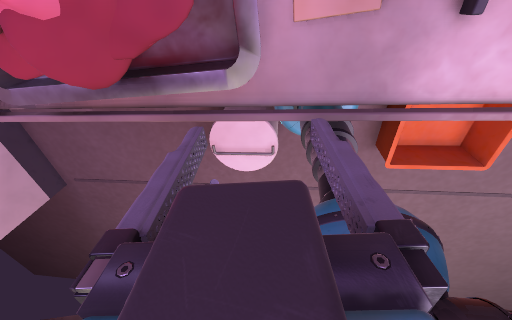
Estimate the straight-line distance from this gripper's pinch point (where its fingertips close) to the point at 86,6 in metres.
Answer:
0.277

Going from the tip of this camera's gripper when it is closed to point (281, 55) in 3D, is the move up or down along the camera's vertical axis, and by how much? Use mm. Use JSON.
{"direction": "up", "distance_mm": 164}

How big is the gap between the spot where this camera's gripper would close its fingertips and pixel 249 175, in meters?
1.519

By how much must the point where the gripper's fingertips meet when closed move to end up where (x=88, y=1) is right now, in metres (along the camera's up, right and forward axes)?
(0.166, -0.199, 0.087)

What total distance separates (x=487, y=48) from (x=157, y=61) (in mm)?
557

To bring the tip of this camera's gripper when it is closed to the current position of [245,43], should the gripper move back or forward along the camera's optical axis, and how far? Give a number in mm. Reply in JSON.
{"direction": "forward", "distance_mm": 152}

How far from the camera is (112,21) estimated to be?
0.270m

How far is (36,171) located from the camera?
1.751m

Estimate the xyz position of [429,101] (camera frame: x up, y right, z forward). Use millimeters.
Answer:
(108, 321, 400)

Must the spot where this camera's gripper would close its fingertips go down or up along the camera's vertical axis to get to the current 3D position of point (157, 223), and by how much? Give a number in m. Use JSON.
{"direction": "down", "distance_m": 0.048}

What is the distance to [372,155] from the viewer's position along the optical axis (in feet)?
4.753

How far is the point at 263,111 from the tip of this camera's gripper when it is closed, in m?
0.277

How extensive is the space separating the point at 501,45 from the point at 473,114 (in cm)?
10.8

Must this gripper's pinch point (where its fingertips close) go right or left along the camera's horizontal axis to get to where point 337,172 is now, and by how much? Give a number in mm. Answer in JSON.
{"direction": "right", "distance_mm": 39}

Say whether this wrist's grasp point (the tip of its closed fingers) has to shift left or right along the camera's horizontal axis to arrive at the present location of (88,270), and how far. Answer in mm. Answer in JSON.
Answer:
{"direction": "left", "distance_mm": 54}

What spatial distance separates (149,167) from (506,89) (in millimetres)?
1902

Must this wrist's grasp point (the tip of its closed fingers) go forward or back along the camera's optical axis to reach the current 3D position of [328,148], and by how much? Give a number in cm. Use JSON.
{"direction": "back", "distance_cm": 4.4}

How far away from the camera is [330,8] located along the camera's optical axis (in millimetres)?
331

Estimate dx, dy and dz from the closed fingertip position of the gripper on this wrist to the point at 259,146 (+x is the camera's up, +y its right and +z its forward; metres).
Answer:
(0.050, 0.017, 0.977)

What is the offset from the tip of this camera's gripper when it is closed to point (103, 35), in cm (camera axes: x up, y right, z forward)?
(14.2, -20.1, 11.5)
